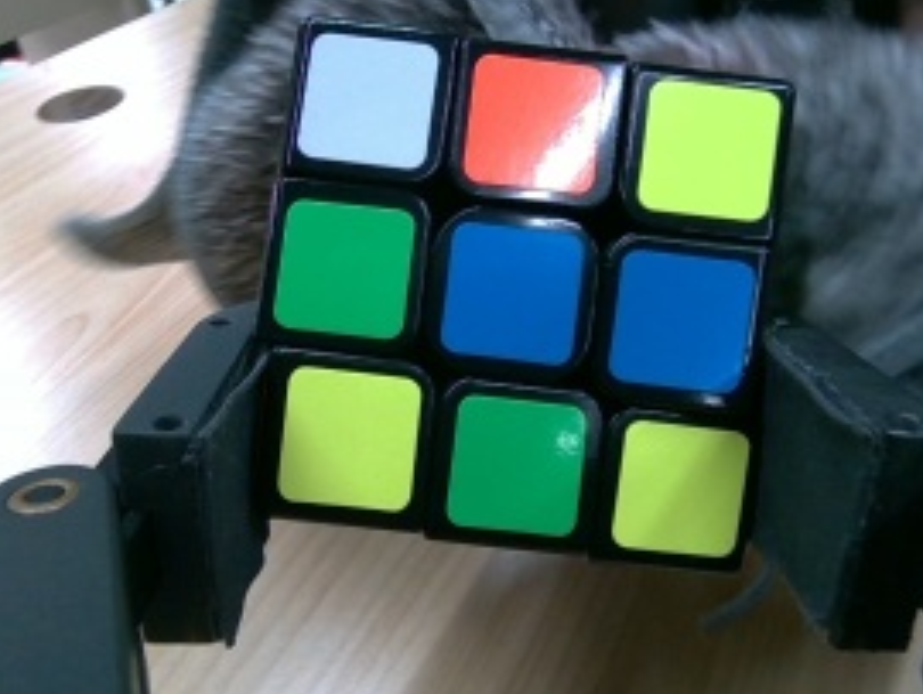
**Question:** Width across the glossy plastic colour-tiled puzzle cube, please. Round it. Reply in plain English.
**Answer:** The glossy plastic colour-tiled puzzle cube: about 0.06 m.

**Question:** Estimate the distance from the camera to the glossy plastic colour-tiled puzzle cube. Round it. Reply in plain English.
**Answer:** The camera is 0.09 m from the glossy plastic colour-tiled puzzle cube.

